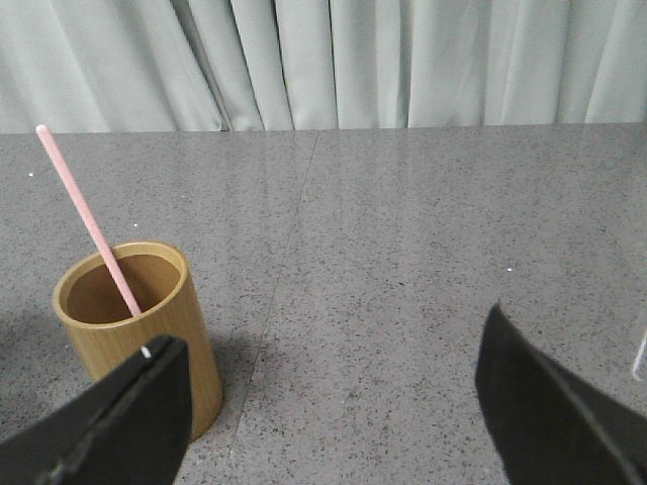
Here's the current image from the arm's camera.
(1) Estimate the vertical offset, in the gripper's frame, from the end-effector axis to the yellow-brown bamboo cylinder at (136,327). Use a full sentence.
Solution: The TCP, moving up or down in gripper coordinates to center on the yellow-brown bamboo cylinder at (136,327), needs to go 8.2 centimetres down.
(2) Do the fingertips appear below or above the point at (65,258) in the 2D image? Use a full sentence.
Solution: The fingertips appear below the point at (65,258) in the 2D image.
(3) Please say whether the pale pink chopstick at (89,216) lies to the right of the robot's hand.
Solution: No.
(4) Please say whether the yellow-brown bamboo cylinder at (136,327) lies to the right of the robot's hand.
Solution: No.
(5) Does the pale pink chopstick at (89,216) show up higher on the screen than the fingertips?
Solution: Yes.
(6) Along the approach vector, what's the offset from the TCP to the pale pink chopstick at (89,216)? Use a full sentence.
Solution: Along where the gripper points, the separation between its tips and the pale pink chopstick at (89,216) is 21.0 centimetres.
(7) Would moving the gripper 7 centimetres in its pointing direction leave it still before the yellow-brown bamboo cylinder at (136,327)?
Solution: Yes.
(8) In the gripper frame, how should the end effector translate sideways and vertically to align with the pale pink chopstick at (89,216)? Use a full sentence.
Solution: To line the gripper up with the pale pink chopstick at (89,216) in its own frame, it should move 15.5 centimetres left and 3.5 centimetres down.
